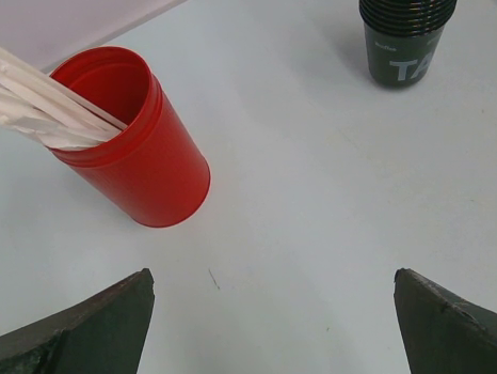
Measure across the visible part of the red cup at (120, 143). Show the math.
Actual size: about 17.9 cm
Endpoints: (70, 59), (169, 225)
Size in pixels = sqrt((169 - 70)^2 + (225 - 59)^2) = 193 px
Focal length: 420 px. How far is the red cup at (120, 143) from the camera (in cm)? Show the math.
Distance = focal length * actual size / size in pixels = 420 * 17.9 / 193 = 39.0 cm
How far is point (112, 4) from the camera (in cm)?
57.0
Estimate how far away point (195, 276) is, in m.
0.431
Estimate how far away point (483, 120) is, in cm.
44.1
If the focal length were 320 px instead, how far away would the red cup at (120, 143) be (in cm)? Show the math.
Distance = focal length * actual size / size in pixels = 320 * 17.9 / 193 = 29.7 cm
